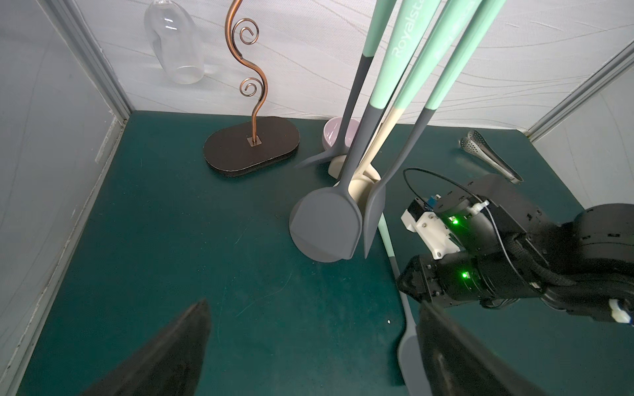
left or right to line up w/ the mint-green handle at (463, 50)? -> Easy: right.
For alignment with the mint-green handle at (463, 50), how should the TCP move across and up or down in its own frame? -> It's 0.100 m right and 0.100 m up.
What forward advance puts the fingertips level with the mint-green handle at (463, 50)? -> 0.109 m along the approach axis.
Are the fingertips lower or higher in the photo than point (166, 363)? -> The fingertips are higher in the photo.
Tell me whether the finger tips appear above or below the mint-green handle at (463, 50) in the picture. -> In the picture, the finger tips are below the mint-green handle at (463, 50).
